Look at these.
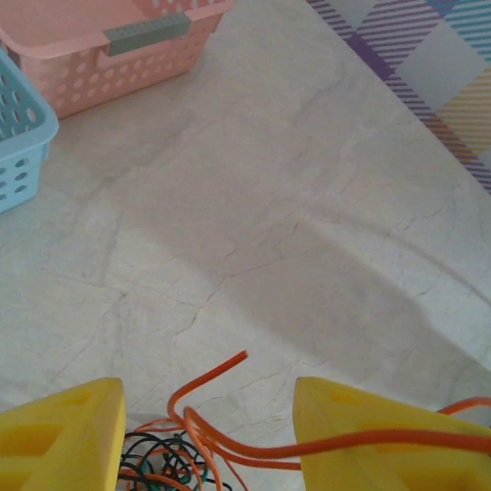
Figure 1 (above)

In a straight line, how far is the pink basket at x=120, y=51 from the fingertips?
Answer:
approx. 271 millimetres
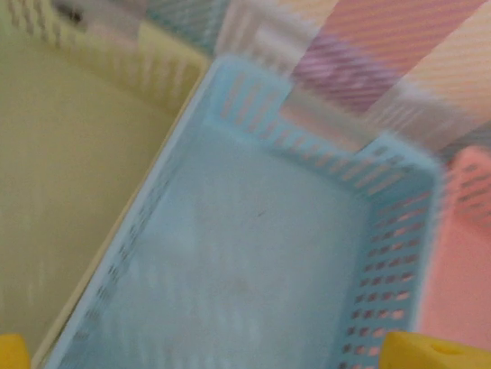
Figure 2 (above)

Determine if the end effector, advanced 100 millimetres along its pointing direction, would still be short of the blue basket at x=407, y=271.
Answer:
yes
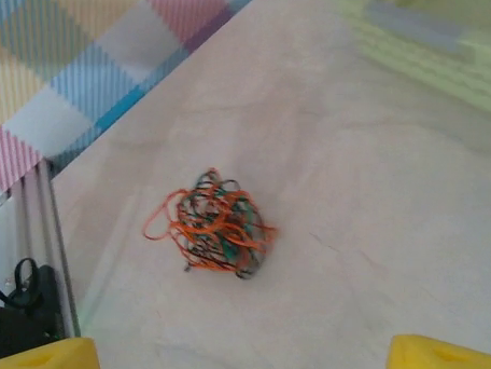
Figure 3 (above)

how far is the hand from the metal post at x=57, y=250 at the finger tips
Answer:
approx. 445 millimetres
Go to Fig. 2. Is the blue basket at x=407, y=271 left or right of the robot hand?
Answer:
right
